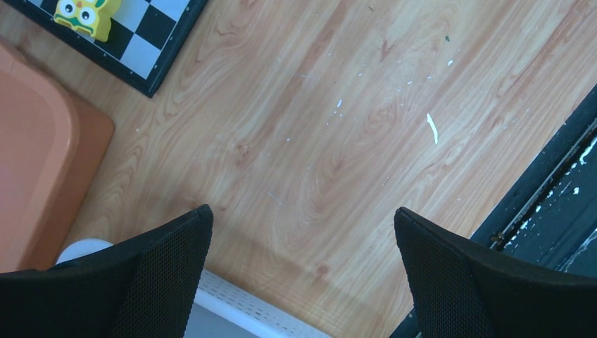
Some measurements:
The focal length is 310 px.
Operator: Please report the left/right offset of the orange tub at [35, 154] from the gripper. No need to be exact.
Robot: left by 34 cm
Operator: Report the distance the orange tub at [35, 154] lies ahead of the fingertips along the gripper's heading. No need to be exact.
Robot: 17 cm
